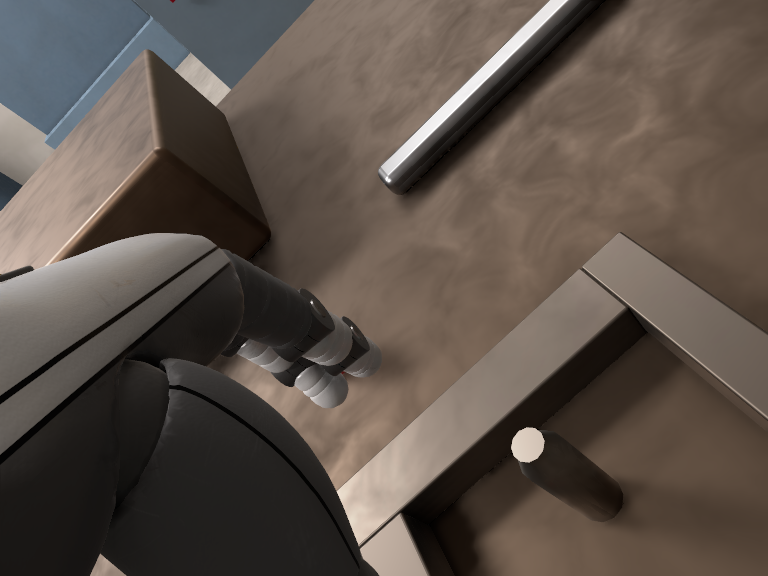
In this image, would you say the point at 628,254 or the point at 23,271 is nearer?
the point at 23,271

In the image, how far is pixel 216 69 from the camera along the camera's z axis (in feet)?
8.836

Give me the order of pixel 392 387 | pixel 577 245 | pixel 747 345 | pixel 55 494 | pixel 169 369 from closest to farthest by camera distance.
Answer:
pixel 55 494 < pixel 169 369 < pixel 747 345 < pixel 577 245 < pixel 392 387

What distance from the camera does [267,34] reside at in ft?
8.808

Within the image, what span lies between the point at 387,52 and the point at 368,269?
39.0 cm

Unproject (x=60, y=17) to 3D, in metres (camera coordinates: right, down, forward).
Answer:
(-2.734, -2.286, 5.074)

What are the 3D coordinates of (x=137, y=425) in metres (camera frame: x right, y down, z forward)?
(-0.032, 0.018, 0.078)

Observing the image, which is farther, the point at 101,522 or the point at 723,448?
the point at 723,448

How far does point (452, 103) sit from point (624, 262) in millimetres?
300

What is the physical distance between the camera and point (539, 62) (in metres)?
0.603

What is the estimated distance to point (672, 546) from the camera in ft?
1.042

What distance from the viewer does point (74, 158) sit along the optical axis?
91.2 centimetres

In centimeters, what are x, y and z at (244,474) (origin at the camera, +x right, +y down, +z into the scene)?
(-1.9, 2.5, 8.1)

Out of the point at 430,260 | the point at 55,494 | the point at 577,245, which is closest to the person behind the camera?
the point at 55,494

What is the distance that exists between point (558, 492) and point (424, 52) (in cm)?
62.1

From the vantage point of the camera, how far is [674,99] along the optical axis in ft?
1.555

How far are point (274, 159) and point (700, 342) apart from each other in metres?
0.698

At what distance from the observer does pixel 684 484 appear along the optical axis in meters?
0.329

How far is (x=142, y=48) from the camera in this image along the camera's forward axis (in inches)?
208.32

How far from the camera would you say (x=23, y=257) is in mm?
787

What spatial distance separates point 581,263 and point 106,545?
16.40 inches

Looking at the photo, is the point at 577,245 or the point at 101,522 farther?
the point at 577,245

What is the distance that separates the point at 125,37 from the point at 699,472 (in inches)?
237.21
